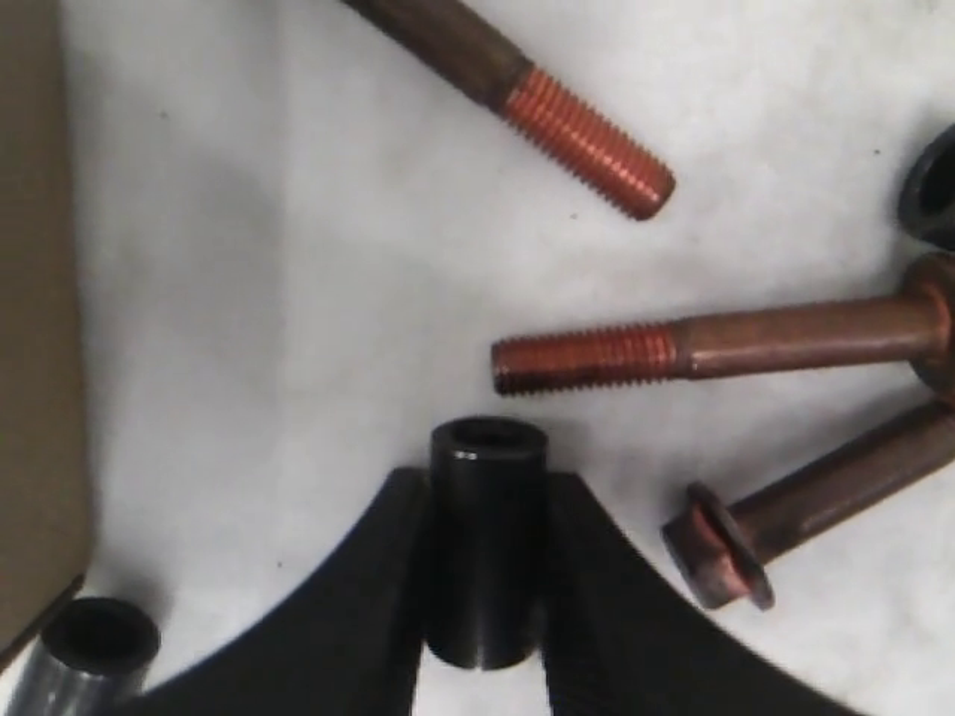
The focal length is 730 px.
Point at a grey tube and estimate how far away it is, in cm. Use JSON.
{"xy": [93, 657], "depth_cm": 11.5}
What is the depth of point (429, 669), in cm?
12.9
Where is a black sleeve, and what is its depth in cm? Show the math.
Location: (488, 575)
Edge pixels: (484, 670), (490, 417)
Span in pixels = sqrt((490 - 484)**2 + (670 - 417)**2) = 253 px
Physical span ~ 3.6 cm
Distance from the camera = focal length * physical span / span in pixels = 730 * 3.6 / 253 = 10.4 cm
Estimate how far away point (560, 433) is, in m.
0.122
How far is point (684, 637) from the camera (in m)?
0.072
